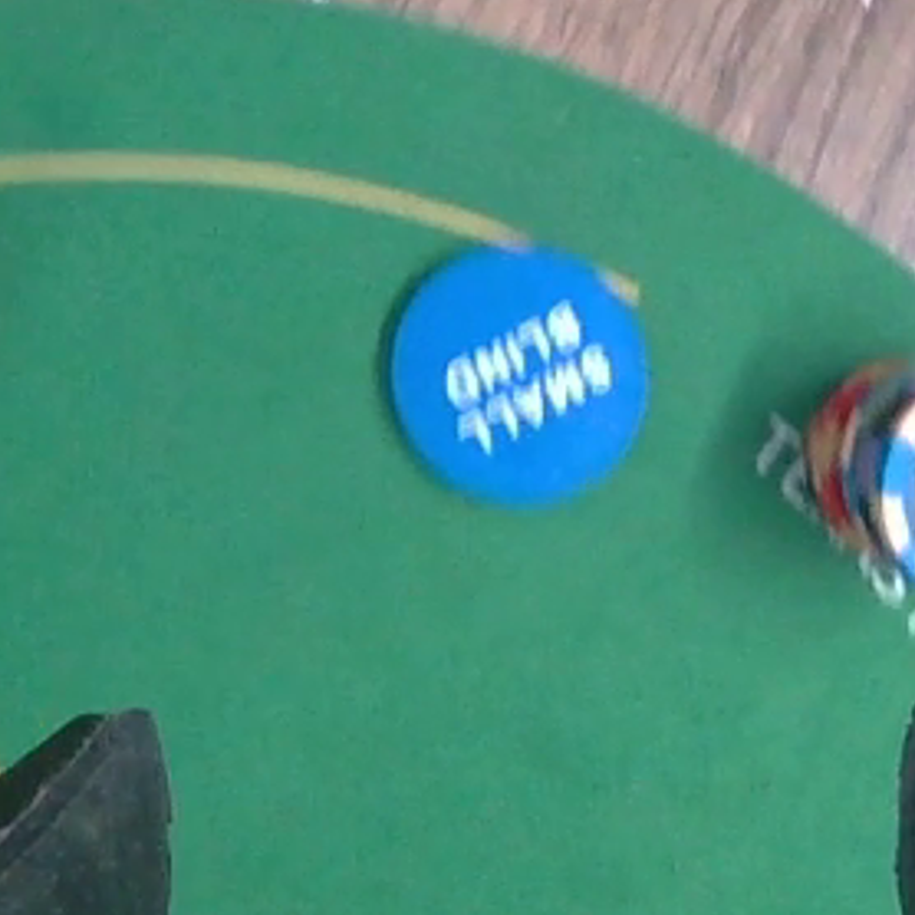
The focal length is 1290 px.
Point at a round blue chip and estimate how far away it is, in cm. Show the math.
Pixel: (518, 353)
Edge pixels: (390, 376), (646, 376)
Span in the image = 646 − 390 = 256 px
Real span ≈ 4.9 cm
Depth = focal length × real span / span in the image = 1290 × 4.9 / 256 = 24.7 cm
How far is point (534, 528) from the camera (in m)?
0.243
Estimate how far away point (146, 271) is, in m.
0.234
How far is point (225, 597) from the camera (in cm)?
23.0
